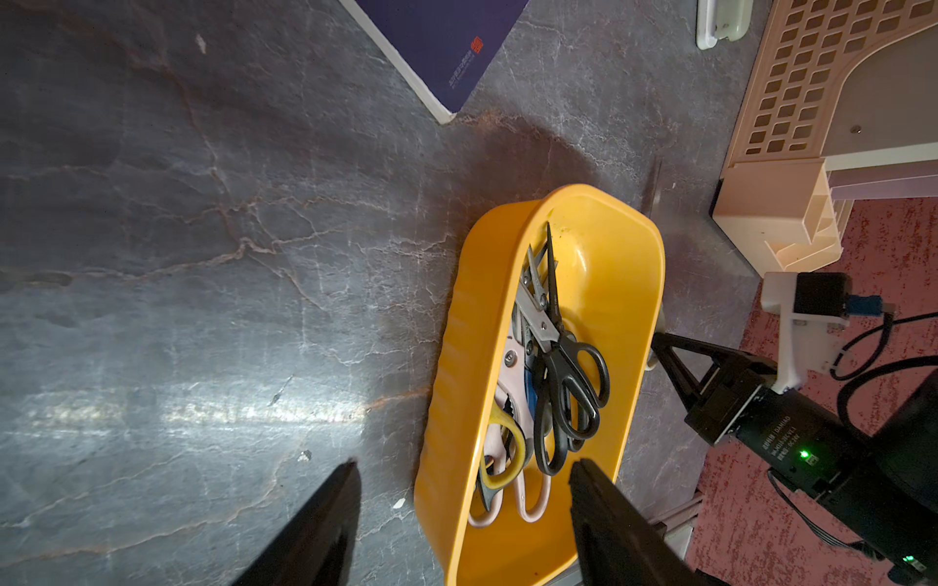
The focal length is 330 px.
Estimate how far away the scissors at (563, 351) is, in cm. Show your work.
Physical span ≈ 17.2 cm
Edges: (548, 224), (576, 450)
Span in the image = √((576 - 548)² + (450 - 224)²) = 228 px
Distance = focal length · physical span / span in the image = 330 · 17.2 / 228 = 24.9 cm
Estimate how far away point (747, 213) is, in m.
0.405
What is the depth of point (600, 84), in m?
0.264
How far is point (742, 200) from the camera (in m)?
0.412
